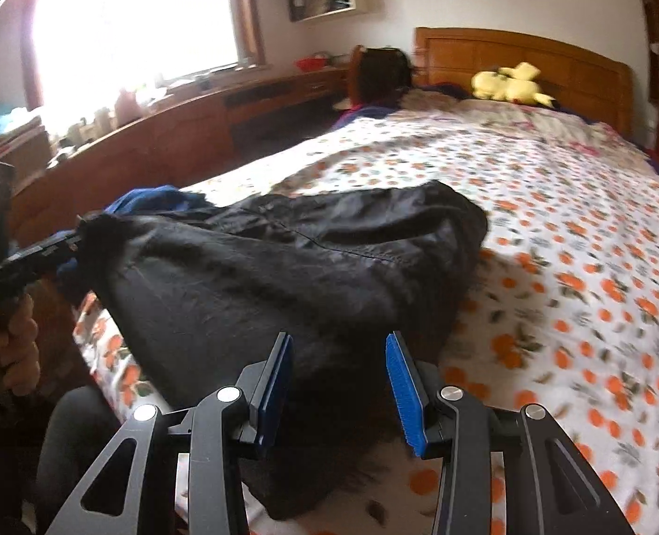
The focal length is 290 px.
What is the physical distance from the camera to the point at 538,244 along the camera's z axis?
339 mm

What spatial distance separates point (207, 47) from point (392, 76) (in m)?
1.222

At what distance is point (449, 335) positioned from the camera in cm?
24.3

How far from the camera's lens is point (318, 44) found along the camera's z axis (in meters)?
1.859

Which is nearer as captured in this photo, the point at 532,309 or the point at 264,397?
the point at 264,397

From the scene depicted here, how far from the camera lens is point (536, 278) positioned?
11.27 inches

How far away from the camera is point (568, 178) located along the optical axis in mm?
517

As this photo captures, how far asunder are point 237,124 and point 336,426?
1434 millimetres

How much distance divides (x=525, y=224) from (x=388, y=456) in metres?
0.405

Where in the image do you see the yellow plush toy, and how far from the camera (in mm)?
(510, 83), 1104 mm

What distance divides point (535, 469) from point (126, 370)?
33.9 centimetres

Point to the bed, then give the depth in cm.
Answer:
(575, 239), 33.3 cm

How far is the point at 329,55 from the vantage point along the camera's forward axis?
1866 millimetres

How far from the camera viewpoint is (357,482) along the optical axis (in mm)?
154

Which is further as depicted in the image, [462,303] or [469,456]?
[462,303]

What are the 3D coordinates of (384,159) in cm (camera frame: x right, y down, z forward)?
(13.2, -26.4, 65.6)

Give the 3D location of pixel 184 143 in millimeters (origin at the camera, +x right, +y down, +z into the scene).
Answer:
(-635, -533, 1048)

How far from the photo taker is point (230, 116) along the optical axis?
119.6cm

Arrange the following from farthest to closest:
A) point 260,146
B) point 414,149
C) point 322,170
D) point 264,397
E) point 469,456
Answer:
1. point 260,146
2. point 414,149
3. point 322,170
4. point 264,397
5. point 469,456
